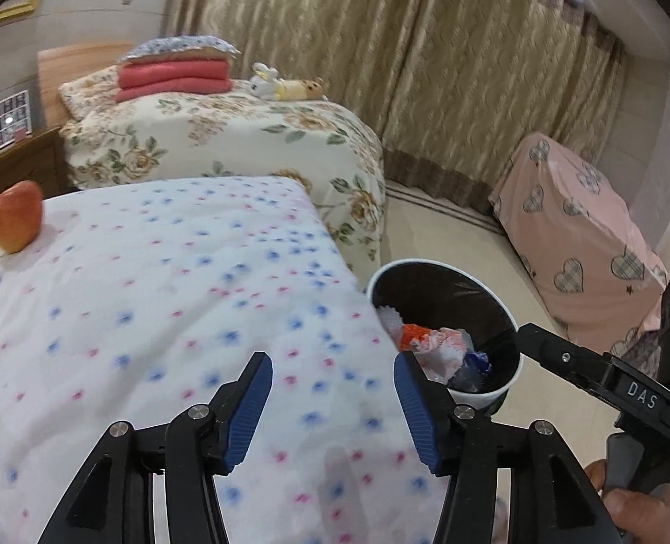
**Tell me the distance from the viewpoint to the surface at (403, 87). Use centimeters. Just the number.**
156.3

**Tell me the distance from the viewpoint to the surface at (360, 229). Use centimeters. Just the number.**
90.4

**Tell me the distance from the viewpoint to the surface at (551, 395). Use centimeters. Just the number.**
82.9

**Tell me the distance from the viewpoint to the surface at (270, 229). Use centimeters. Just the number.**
30.8

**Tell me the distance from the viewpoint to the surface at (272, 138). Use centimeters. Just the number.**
82.8

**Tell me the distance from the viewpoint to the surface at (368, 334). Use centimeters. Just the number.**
22.4

